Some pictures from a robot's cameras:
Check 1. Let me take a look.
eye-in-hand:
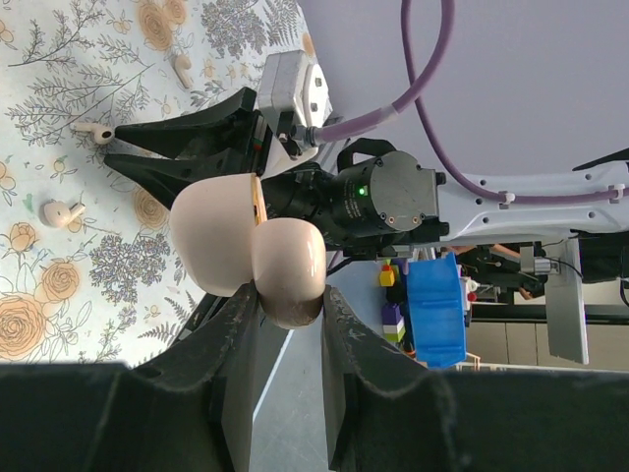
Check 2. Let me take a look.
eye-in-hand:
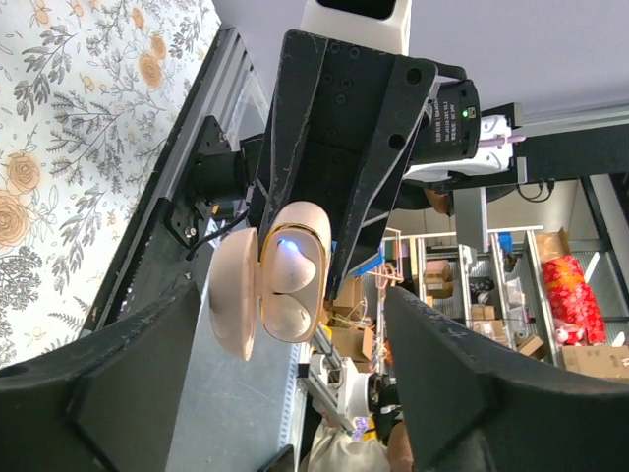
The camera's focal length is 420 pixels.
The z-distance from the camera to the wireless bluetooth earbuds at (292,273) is 14 centimeters.
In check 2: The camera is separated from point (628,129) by 86 centimeters.
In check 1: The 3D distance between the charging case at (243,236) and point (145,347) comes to 27 centimeters.
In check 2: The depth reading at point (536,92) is 77 centimeters.
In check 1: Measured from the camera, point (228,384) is 7 centimeters away.
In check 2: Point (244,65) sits 74 centimeters from the camera.
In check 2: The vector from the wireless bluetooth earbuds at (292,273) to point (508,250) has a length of 457 centimeters.
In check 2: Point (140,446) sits 10 centimeters from the camera.
